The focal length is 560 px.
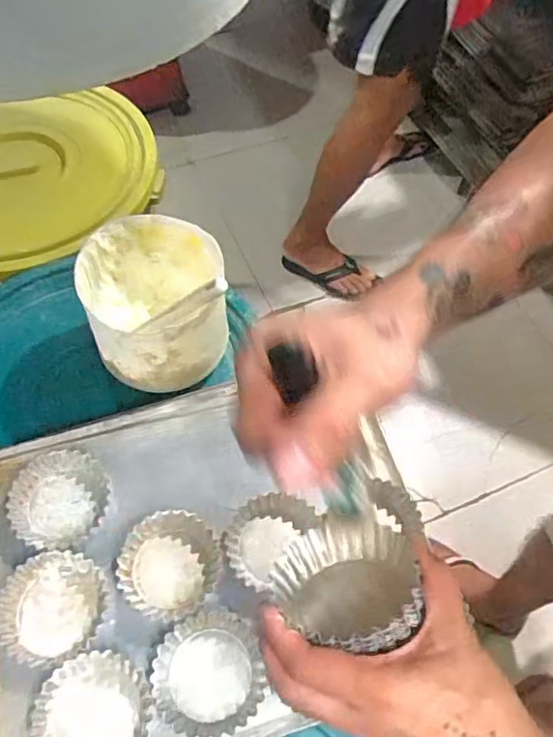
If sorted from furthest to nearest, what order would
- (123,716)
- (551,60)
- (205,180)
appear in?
(205,180) > (551,60) > (123,716)

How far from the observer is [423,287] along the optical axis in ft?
0.978

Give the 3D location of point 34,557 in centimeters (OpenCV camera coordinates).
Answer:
(-23.3, 18.2, 53.7)

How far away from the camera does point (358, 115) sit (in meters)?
1.055

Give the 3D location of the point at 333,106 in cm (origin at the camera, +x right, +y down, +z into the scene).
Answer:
(17.2, -79.7, 169.7)

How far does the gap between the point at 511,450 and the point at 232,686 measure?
2.943 ft

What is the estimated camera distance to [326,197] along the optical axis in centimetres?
122.9

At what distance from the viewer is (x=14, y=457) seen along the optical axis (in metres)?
0.599

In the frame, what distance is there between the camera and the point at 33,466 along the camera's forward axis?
0.572m

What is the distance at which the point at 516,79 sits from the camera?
3.722 feet

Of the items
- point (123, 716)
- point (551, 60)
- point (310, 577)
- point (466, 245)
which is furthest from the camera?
point (551, 60)

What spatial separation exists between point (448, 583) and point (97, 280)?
0.485 meters

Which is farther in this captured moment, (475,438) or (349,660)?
(475,438)

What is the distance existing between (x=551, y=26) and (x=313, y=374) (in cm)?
116.3

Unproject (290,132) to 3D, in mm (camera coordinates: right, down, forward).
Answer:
(42, -699, 1653)

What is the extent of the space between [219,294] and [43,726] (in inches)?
16.23

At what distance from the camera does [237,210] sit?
62.99 inches

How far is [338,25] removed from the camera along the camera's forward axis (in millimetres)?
943

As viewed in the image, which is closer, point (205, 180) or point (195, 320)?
point (195, 320)

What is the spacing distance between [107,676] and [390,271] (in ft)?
3.773

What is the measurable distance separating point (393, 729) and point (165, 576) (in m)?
0.314

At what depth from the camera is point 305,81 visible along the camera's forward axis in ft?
6.382

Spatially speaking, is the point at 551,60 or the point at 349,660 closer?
the point at 349,660
